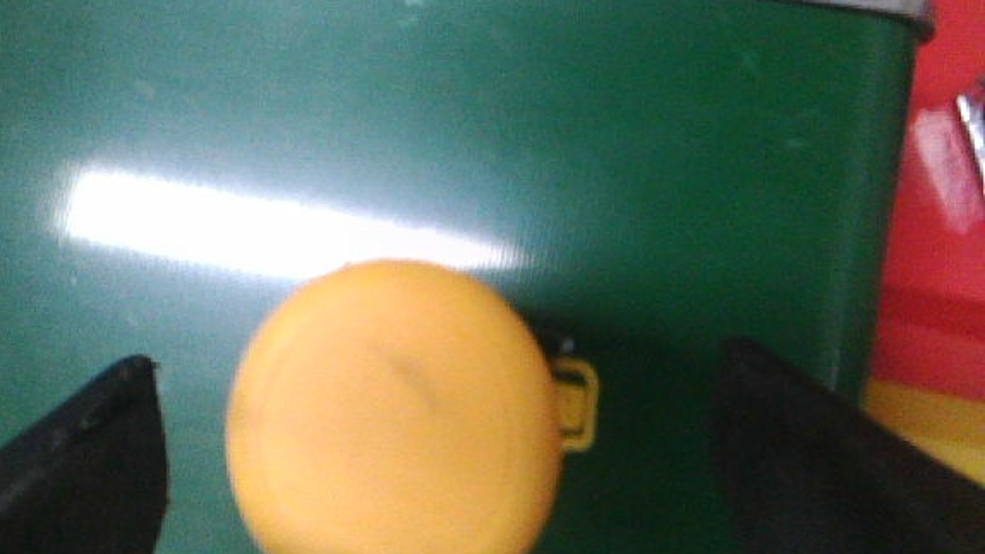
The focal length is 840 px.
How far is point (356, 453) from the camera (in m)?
0.096
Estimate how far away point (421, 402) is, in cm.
9.7
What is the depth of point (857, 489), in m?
0.082
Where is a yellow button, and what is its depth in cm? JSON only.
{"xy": [395, 441], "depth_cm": 9.6}
